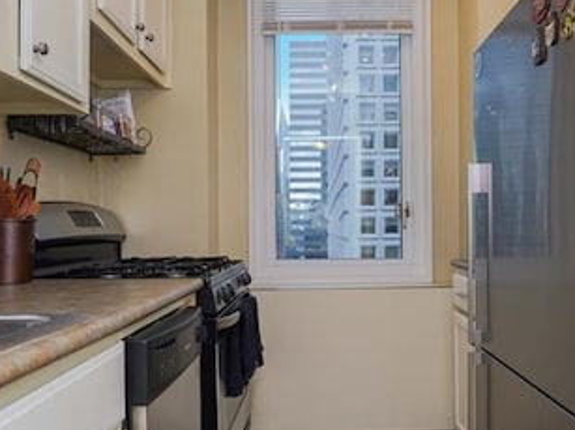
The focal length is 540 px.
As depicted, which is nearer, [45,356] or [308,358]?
[45,356]

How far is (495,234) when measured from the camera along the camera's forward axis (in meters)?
1.61

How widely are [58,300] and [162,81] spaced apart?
57.2 inches

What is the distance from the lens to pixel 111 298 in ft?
4.26

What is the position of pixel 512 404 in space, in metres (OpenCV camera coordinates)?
(0.64, 0.54, 1.50)

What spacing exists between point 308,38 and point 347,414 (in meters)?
1.99

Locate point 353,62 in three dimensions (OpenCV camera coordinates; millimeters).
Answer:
(361, -821, 2916)

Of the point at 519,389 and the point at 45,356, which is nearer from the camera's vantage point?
the point at 45,356

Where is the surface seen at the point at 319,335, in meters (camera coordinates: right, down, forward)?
(0.17, 0.62, 2.73)

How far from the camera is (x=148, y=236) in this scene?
8.51 feet

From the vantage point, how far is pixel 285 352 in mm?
2732

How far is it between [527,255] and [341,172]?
1583 millimetres

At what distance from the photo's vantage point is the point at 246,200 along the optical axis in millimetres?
2873

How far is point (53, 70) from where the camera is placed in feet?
4.94

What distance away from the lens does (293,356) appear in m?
2.73

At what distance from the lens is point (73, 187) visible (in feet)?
7.84

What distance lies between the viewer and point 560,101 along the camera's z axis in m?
1.24

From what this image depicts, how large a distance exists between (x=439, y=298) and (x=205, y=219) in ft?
4.06

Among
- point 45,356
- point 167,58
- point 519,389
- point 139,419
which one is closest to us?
point 45,356

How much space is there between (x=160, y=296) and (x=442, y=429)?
76.2 inches

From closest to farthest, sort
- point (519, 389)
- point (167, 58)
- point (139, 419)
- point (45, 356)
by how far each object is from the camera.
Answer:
point (45, 356) < point (139, 419) < point (519, 389) < point (167, 58)

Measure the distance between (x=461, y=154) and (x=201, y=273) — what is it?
160cm

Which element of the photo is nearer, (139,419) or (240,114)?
(139,419)
